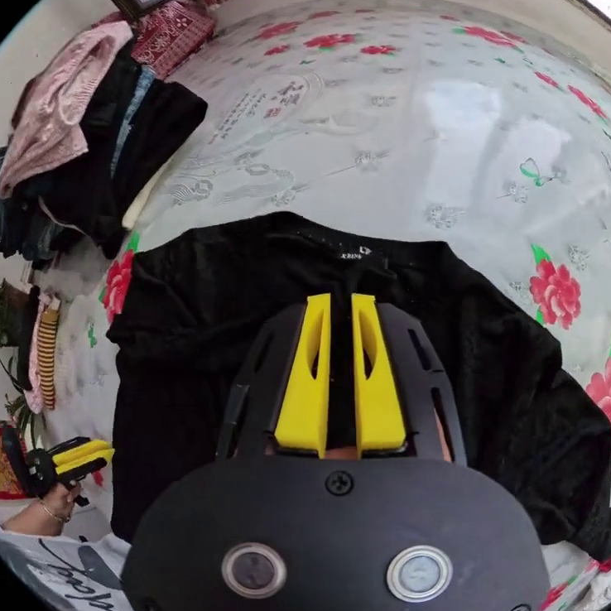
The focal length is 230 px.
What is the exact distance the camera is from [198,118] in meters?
0.459

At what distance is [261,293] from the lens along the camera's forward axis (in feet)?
1.117

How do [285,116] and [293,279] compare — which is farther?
[285,116]

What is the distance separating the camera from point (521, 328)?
21.7 cm

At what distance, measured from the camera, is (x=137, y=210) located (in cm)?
49.9

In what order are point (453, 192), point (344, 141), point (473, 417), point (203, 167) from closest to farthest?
point (473, 417)
point (453, 192)
point (344, 141)
point (203, 167)

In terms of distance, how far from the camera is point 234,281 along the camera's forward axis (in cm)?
35.4

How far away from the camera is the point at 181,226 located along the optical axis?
1.466 ft

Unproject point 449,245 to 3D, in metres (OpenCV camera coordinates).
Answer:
(0.202, -0.085, 0.280)

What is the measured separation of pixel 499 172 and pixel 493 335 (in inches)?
11.45

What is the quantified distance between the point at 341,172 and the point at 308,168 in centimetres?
6.5

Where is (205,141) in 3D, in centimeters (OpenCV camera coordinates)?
(-28.0, -43.8, 50.8)

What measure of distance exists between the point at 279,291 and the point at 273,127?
40.5cm

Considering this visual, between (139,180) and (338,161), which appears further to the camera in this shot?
(139,180)

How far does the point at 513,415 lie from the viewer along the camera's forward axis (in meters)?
0.204

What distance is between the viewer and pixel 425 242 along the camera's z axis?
277 mm

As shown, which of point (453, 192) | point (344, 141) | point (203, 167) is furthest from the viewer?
point (203, 167)

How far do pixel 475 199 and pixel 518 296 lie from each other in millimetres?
164

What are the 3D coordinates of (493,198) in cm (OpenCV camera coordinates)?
(29.7, -17.2, 27.0)

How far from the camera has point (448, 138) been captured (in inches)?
12.25

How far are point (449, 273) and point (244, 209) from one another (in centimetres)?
35.7

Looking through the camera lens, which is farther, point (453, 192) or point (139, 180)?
point (139, 180)

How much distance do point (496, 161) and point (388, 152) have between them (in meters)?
0.205
